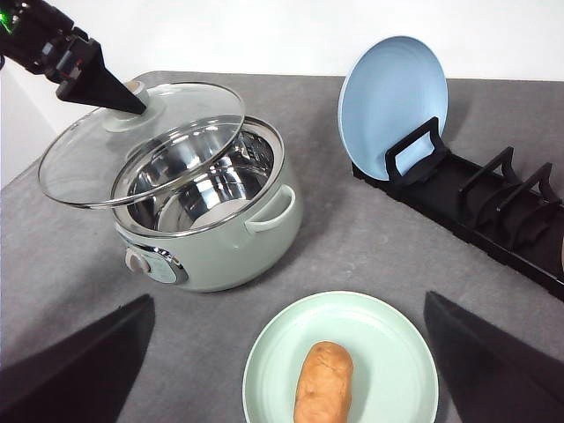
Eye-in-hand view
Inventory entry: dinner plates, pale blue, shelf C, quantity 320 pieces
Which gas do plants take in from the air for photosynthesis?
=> Carbon dioxide
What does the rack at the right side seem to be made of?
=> It looks like it is made of black plastic or coated metal.
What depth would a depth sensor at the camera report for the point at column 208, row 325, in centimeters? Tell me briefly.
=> Maybe 51.4 cm.
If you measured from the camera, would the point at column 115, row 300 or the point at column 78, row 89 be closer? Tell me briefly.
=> The point at column 78, row 89, it seems.
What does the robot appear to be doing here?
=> It seems to be lifting or placing the clear lid at the cooking pot.
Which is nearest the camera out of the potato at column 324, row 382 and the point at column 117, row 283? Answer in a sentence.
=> The potato at column 324, row 382 sits closer.
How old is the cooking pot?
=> The photo can't show how old the pot is.
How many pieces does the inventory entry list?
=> 320 pieces
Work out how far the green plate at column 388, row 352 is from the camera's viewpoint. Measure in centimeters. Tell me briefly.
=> 43.4 cm from the camera.
